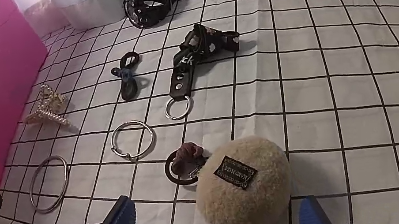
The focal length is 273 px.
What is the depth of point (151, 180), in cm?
24.2
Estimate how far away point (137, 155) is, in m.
0.256
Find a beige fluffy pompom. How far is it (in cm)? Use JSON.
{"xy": [242, 192], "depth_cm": 17.0}
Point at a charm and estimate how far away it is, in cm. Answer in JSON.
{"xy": [184, 162], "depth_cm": 23.0}
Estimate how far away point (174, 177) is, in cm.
22.5
